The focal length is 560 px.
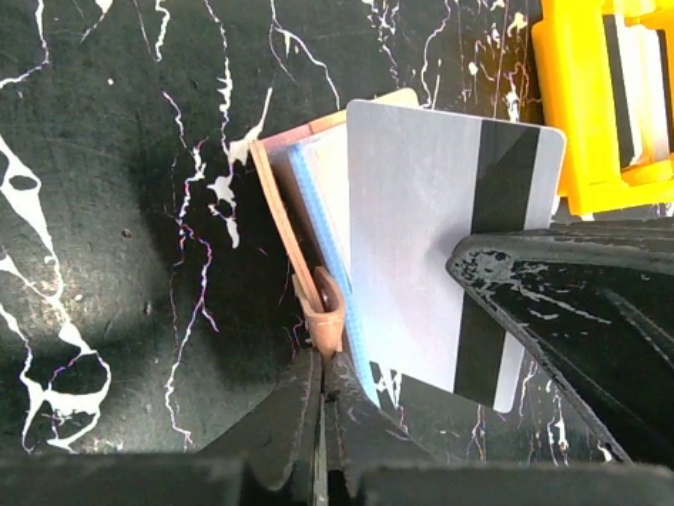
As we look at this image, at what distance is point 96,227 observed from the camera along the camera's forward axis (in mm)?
177

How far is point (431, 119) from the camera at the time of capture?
0.441ft

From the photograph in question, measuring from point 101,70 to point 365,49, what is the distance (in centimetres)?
11.8

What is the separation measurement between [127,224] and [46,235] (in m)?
0.03

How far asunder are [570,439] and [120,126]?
0.33 meters

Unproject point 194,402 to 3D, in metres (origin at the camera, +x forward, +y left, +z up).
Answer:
(0.195, 0.051, -0.054)

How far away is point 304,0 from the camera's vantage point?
23.3cm

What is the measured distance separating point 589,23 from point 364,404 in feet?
0.89

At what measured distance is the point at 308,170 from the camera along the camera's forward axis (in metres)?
0.15

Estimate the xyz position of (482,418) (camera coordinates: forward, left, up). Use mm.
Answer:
(298, -79, -90)

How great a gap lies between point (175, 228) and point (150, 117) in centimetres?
3.8

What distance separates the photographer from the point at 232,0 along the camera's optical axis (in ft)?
0.70

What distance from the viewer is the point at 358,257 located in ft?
0.53

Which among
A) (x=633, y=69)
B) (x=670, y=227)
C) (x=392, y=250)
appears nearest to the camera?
(x=670, y=227)

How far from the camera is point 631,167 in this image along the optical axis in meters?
0.36

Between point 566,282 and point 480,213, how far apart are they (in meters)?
0.03

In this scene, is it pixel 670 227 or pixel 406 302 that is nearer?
pixel 670 227

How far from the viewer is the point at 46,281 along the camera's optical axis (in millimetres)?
167

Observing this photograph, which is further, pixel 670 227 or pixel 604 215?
pixel 604 215

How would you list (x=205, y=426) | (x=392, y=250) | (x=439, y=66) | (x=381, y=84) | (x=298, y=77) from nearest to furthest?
(x=392, y=250), (x=205, y=426), (x=298, y=77), (x=381, y=84), (x=439, y=66)

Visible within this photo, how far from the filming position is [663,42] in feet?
1.30

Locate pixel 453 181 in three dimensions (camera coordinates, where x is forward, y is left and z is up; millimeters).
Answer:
(138, -28, 17)
